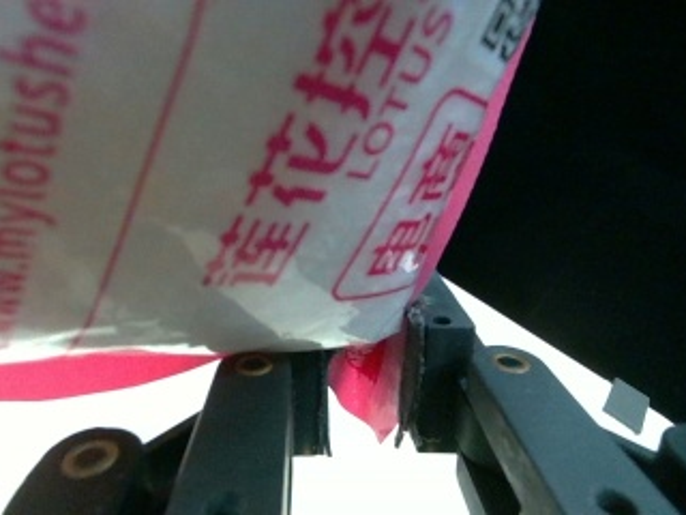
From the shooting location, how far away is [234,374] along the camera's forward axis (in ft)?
0.228

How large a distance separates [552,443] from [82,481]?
2.19 inches

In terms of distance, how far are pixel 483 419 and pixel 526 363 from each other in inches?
0.47

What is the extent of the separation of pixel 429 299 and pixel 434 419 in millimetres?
21

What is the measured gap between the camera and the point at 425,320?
0.075m

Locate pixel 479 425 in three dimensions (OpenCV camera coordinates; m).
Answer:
(0.021, 0.026, 0.073)

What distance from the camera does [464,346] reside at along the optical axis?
76mm

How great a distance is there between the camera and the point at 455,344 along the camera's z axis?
76 millimetres

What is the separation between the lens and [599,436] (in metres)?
0.058

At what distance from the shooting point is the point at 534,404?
64 mm

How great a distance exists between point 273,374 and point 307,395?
0.040 ft

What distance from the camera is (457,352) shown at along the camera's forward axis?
7.7 cm

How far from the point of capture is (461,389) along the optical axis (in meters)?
0.077

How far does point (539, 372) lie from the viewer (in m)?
0.071

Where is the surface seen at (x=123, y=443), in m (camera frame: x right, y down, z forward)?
(-0.028, 0.024, 0.058)

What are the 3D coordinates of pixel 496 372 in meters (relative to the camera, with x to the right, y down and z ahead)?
(0.023, 0.017, 0.071)
